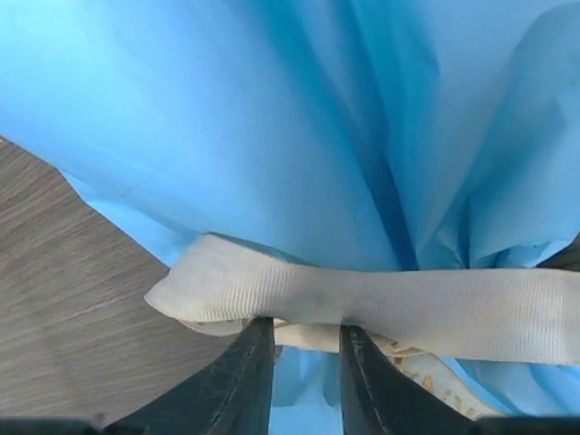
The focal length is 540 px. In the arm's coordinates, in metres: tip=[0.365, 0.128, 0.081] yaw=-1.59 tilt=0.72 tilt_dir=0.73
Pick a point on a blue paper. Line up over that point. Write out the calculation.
Blue paper: at (368, 108)
Where the gripper would land: (303, 337)
Error right in the picture ≈ 0.007 m
Error up in the picture ≈ 0.061 m
Picture right, in the arm's axes = (cos(yaw), sin(yaw)) = (cos(-1.59), sin(-1.59)) = (-0.019, -1.000)
Picture up, in the arm's axes = (-sin(yaw), cos(yaw)) = (1.000, -0.019)
Move = error right · picture right + error up · picture up = 0.007 · (-0.019, -1.000) + 0.061 · (1.000, -0.019) = (0.061, -0.008) m
New position = tip + move = (0.365, 0.128) + (0.061, -0.008) = (0.426, 0.120) m
Length of the move = √(0.061² + (-0.008)²) = 0.062 m
Lined up already (within 0.02 m)? 0.062 ≥ 0.02, so no
